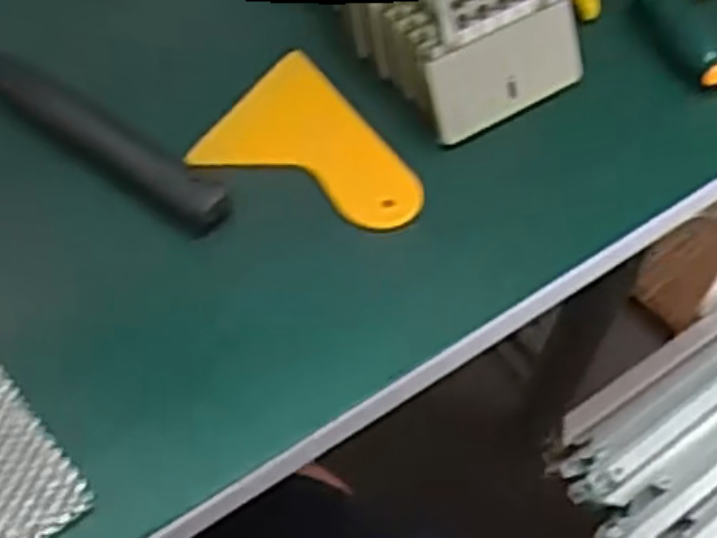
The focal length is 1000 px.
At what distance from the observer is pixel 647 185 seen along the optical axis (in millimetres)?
516

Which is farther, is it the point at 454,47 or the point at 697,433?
the point at 697,433

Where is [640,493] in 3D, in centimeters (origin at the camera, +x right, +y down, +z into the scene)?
(15.1, 12.0, 53.7)

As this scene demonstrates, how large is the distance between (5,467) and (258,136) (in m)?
0.18

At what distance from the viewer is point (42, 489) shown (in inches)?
13.69

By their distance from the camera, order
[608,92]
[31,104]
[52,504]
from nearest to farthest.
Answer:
[52,504] → [31,104] → [608,92]

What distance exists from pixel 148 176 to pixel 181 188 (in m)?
0.01

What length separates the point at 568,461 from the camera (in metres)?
0.55

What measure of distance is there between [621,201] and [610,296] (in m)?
0.52

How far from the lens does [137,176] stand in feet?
1.41

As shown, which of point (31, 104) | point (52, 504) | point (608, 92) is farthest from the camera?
point (608, 92)

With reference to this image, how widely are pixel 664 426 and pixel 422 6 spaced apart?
26.9 cm

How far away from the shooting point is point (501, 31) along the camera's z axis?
46.2 centimetres

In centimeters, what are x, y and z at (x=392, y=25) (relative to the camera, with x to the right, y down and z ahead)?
(1.6, -11.2, 45.9)

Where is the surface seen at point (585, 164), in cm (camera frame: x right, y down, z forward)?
(11.6, -5.4, 51.2)

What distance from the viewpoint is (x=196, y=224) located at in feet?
1.39

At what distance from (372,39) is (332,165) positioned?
0.07 metres

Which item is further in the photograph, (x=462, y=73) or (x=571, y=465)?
(x=571, y=465)

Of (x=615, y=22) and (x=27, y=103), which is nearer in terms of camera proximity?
(x=27, y=103)

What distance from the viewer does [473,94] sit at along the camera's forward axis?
0.46 metres

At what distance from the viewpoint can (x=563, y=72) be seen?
48.6 cm

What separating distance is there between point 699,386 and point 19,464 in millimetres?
385
